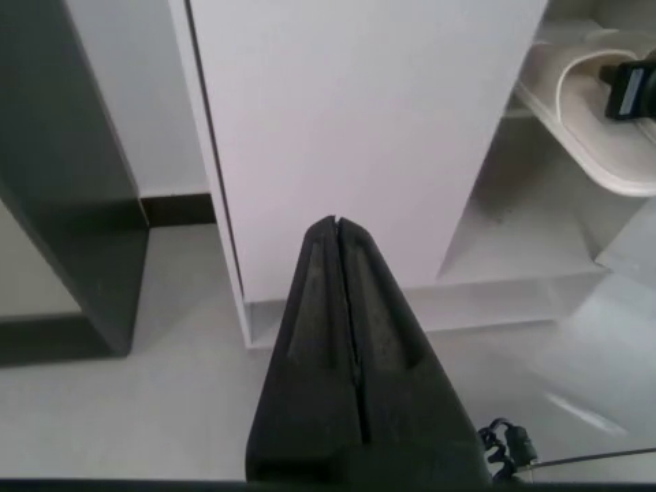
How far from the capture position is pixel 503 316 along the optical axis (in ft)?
1.922

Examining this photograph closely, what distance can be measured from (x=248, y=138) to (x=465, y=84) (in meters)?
0.158

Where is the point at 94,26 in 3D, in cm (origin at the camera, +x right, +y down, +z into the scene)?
(-24.8, -23.4, 46.1)

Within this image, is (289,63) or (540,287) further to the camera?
(540,287)

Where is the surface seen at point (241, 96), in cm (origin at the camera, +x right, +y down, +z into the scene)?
(-5.8, -10.0, 29.7)

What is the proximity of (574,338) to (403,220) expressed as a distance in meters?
0.345

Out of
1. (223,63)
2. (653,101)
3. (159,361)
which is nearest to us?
(223,63)

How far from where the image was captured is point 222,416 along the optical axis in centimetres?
50.9

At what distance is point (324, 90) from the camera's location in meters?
0.304

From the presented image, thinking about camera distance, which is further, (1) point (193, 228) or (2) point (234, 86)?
(1) point (193, 228)

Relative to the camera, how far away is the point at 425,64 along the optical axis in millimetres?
301

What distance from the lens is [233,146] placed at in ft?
1.071

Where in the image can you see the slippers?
(588,123)

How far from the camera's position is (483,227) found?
21.29 inches

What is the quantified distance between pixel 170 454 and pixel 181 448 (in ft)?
0.041

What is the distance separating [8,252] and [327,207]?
28.2 cm

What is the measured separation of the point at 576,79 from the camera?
0.421 meters

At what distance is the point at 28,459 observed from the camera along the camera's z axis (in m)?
0.465
